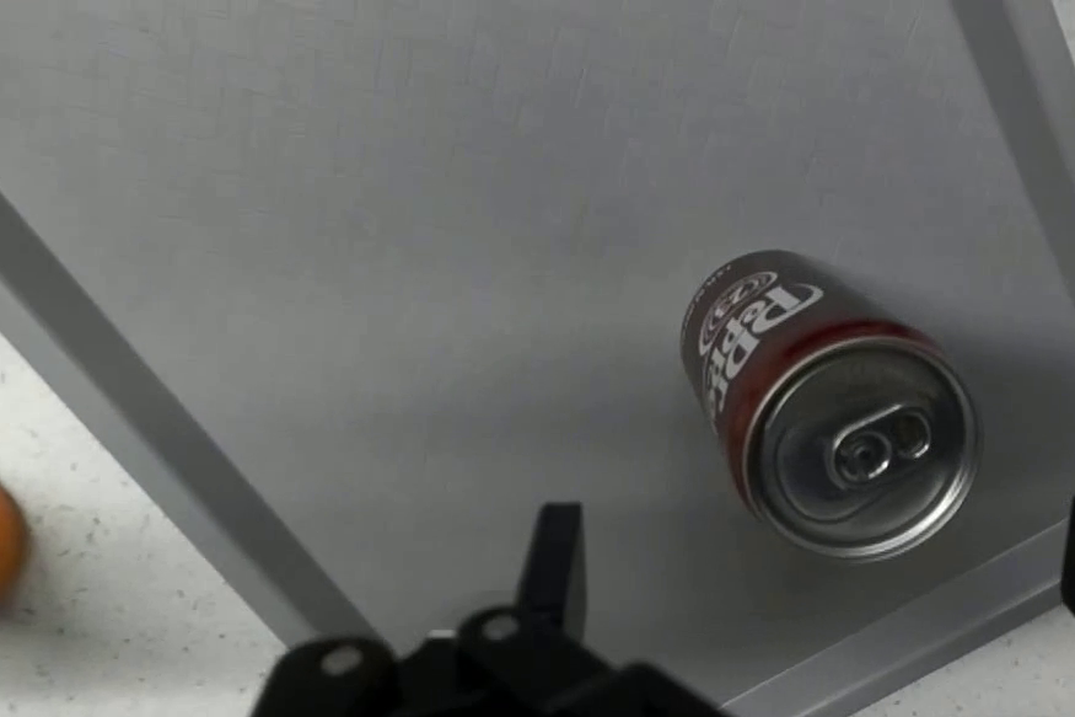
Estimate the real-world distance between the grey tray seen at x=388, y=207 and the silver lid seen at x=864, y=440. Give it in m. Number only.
0.162
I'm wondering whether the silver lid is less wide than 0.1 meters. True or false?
true
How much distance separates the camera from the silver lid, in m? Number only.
0.197
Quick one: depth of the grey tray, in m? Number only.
0.271
